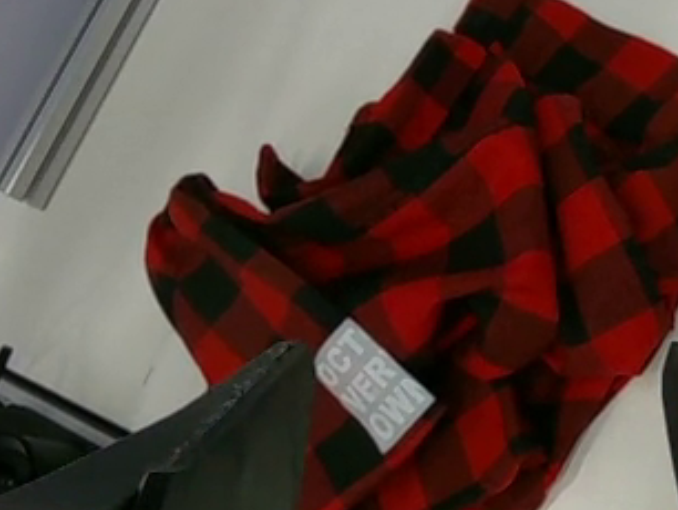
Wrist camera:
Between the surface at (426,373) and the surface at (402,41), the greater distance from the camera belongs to the surface at (402,41).
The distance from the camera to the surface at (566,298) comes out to 486 mm.
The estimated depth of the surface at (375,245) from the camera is 547 mm.
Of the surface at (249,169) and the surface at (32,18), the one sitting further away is the surface at (32,18).
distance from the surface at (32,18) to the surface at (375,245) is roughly 535 mm
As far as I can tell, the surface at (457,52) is 606 mm from the camera.
